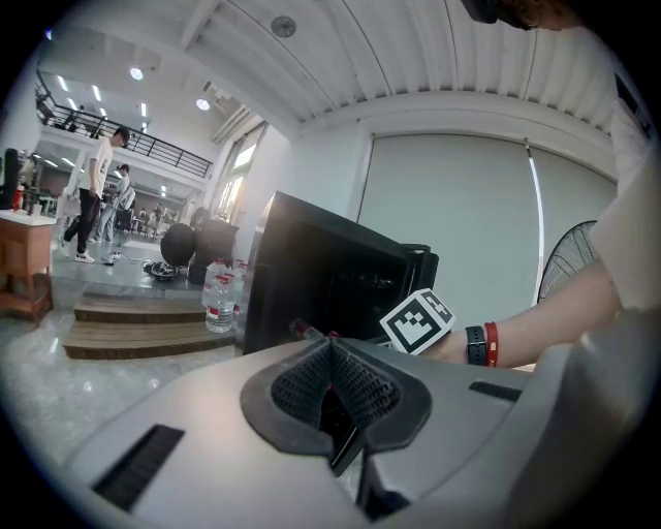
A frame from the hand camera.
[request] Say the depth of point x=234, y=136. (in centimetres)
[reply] Roughly 474.9 centimetres from the viewpoint.
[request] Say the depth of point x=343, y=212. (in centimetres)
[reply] Roughly 154.8 centimetres from the viewpoint.
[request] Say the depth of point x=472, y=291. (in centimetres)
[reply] Roughly 109.5 centimetres from the viewpoint.
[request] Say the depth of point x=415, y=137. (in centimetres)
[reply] Roughly 144.5 centimetres from the viewpoint.
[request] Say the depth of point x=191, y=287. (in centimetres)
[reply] Roughly 158.5 centimetres from the viewpoint.
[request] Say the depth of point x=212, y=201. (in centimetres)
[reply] Roughly 473.7 centimetres from the viewpoint.
